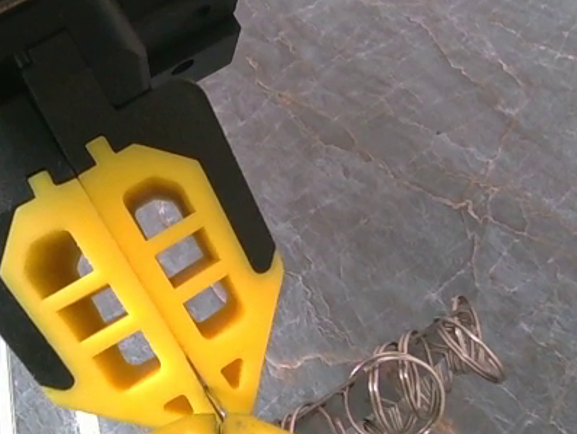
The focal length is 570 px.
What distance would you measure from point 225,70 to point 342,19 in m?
0.085

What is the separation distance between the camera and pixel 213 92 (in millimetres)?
361

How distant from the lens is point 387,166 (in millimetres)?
311

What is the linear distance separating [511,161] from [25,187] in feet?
0.866

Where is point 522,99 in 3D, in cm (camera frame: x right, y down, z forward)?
(12.7, -6.4, 32.6)

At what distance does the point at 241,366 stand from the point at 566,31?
323mm

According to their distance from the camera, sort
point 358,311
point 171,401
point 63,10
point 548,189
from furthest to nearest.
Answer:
1. point 548,189
2. point 358,311
3. point 171,401
4. point 63,10

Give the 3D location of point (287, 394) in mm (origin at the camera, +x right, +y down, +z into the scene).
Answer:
(-1, 78, 249)

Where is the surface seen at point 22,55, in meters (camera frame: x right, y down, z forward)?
(-0.043, -0.026, 0.088)

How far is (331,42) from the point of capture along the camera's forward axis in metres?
0.372

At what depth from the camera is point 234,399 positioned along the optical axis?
0.371 ft

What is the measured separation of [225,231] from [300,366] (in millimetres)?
162

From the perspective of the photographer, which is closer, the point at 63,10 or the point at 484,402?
the point at 63,10

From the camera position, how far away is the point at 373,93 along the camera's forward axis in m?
0.342

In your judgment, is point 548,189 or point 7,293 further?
point 548,189

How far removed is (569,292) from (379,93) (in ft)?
0.491

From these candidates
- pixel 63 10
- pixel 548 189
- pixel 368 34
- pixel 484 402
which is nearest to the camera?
pixel 63 10

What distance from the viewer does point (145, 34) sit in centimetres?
12.0

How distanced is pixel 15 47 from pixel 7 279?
1.54 inches

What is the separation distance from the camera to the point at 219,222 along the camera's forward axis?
0.106 m

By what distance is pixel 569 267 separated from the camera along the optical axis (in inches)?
10.53

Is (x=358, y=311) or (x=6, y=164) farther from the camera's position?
(x=358, y=311)

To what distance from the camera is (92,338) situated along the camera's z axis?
0.101 metres
